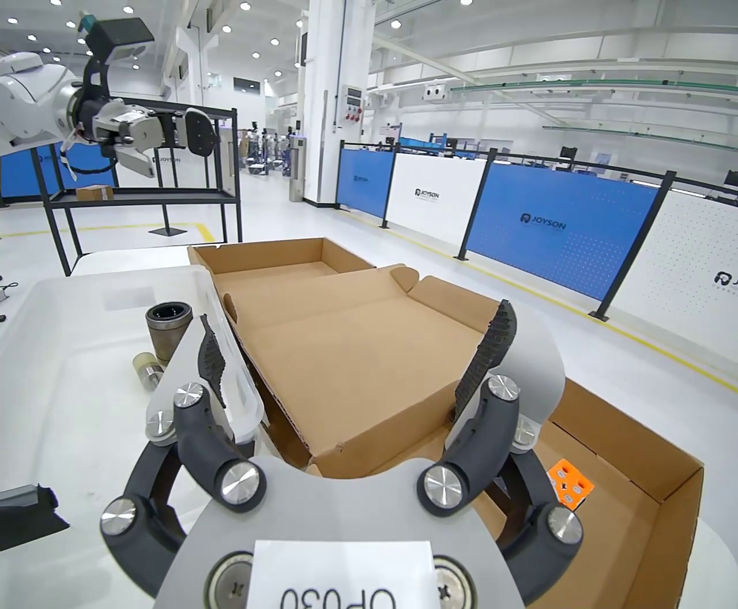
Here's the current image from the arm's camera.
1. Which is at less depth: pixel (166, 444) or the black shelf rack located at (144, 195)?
Pixel (166, 444)
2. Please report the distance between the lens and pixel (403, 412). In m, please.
0.26 m
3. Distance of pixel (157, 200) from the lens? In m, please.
1.27 m
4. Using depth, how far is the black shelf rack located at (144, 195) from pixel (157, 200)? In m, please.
0.11 m
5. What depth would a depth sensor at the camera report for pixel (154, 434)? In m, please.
0.07 m
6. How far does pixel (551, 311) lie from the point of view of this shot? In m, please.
2.30 m
